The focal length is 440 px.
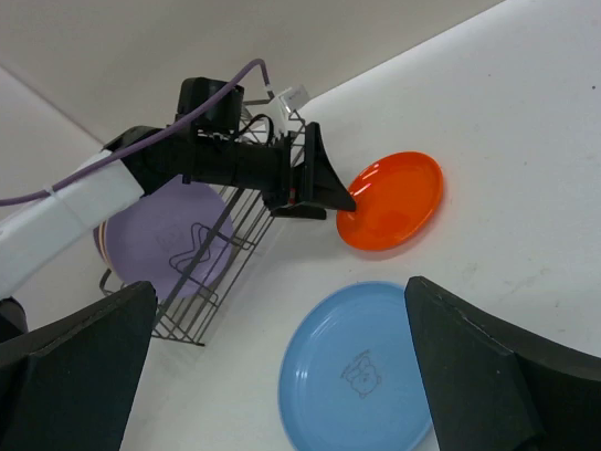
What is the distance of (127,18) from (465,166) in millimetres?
643

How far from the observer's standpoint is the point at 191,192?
2.237 feet

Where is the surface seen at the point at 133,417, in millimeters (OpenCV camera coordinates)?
(-260, 297, 665)

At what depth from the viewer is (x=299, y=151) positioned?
54.7 cm

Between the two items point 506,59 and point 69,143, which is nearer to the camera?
point 506,59

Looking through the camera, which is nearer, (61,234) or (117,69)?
(61,234)

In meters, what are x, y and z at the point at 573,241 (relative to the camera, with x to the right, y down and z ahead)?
(0.248, 0.015, 0.395)

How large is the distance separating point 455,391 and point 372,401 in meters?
0.352

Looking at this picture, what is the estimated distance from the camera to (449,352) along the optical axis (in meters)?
0.108

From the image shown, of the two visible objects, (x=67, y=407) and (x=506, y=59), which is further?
(x=506, y=59)

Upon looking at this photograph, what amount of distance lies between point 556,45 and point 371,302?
0.383m

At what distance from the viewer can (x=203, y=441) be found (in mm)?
549

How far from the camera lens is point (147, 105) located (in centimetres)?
94.8

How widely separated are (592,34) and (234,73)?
57.2cm

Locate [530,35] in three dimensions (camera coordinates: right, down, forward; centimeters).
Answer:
(29.8, -24.5, 56.6)

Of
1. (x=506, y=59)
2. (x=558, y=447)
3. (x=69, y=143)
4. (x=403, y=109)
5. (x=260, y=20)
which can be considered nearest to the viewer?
(x=558, y=447)

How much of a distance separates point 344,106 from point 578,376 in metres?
0.730

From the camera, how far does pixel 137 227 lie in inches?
25.53

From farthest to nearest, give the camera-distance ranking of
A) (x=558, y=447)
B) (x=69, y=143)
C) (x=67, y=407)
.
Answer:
(x=69, y=143) > (x=67, y=407) > (x=558, y=447)

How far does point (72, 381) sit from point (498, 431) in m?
0.088

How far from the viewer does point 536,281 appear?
0.397m

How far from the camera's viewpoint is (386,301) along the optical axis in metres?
0.474

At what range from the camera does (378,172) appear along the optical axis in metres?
0.593
